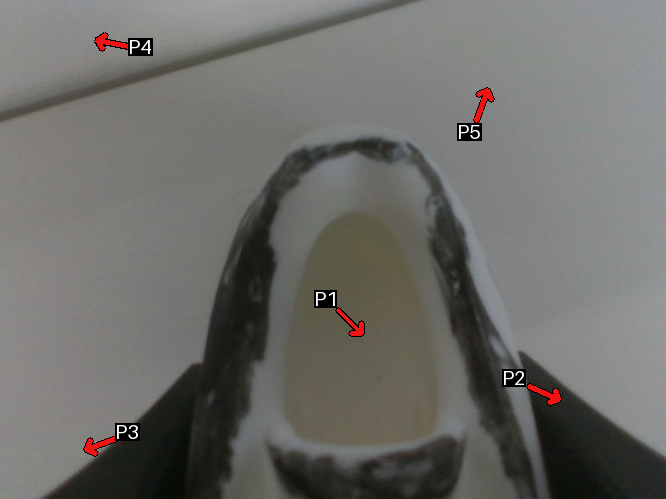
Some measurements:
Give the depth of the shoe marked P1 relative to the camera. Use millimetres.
~126 millimeters

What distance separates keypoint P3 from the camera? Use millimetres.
~154 millimeters

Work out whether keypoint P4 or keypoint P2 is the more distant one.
keypoint P4

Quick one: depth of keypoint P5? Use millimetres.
~172 millimeters

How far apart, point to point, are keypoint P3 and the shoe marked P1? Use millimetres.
~78 millimeters

